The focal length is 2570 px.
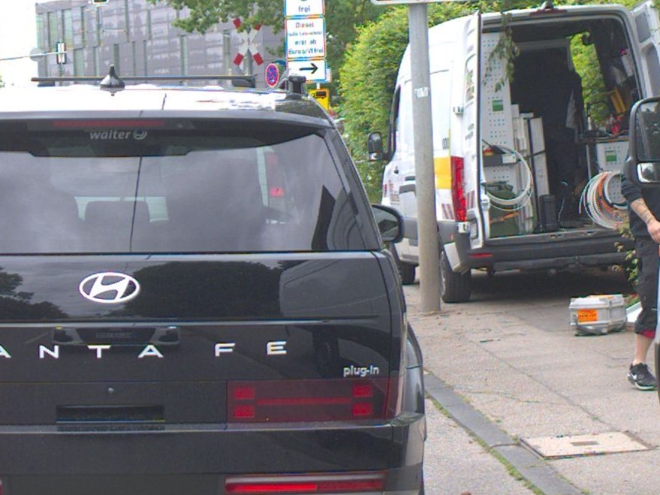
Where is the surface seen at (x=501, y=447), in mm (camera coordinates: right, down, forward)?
(872, 1012, 13215)

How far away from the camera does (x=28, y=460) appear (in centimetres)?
702

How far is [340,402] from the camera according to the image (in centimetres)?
712

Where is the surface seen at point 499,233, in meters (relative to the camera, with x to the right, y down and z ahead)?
(1.43, -0.12, 21.90)

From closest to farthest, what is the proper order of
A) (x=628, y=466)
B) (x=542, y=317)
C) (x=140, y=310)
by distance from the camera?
(x=140, y=310) → (x=628, y=466) → (x=542, y=317)

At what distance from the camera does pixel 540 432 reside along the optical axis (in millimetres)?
13743

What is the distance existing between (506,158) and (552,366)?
187 inches

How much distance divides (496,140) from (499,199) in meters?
0.51

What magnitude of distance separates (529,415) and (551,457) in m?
1.80

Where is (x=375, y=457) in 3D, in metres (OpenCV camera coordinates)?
(0.12, 0.57, 7.11)

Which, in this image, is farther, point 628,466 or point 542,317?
point 542,317

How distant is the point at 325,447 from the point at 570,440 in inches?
252

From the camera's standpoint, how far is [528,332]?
20.0 m

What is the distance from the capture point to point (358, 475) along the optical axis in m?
7.15

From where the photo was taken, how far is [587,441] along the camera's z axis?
13.4 meters

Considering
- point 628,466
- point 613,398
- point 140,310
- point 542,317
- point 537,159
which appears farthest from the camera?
point 537,159

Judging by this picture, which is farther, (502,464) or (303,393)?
(502,464)

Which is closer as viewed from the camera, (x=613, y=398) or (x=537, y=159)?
(x=613, y=398)

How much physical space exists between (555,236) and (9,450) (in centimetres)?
1618

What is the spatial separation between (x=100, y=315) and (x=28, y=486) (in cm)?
51

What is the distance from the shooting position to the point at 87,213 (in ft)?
29.5

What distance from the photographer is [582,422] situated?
46.0ft

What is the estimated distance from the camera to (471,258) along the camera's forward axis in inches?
902
